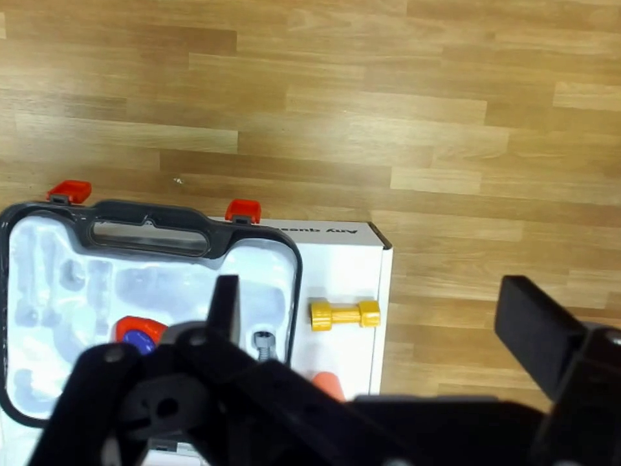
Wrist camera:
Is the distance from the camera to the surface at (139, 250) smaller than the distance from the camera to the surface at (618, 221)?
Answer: yes
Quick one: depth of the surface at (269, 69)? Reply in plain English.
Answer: Around 541 millimetres.
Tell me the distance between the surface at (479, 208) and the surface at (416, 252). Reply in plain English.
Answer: About 90 millimetres apart.
